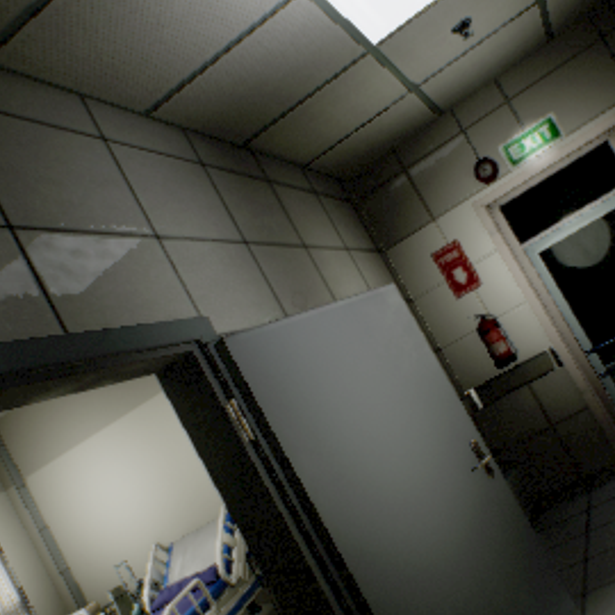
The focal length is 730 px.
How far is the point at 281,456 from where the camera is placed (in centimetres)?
288

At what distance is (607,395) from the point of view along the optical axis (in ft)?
19.0

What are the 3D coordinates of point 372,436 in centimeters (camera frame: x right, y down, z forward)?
(31, 59, 329)

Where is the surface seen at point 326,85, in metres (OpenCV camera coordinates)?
(0.14, -1.31, 4.40)

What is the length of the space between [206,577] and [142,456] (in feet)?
5.94

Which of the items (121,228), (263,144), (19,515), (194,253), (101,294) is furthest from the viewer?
(19,515)

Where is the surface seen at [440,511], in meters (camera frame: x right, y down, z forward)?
(0.64, 0.97, 3.36)

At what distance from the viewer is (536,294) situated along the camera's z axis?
5898 mm

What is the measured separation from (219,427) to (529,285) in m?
3.75

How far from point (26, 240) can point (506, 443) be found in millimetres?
4624

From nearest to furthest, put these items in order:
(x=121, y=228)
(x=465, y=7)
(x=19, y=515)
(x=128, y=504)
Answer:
(x=121, y=228)
(x=465, y=7)
(x=128, y=504)
(x=19, y=515)

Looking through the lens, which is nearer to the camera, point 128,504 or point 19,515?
point 128,504

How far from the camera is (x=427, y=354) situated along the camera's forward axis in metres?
3.96

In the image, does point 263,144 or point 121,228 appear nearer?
point 121,228

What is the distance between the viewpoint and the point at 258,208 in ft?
14.3

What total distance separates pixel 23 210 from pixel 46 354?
1.94 ft

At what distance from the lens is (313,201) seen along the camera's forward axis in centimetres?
534

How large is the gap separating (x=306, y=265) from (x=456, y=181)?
84.8 inches

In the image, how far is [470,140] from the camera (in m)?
6.02

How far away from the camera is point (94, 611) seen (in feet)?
22.1

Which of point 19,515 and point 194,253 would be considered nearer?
point 194,253

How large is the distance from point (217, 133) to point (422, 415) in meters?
1.98

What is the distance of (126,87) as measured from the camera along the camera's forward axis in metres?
3.38
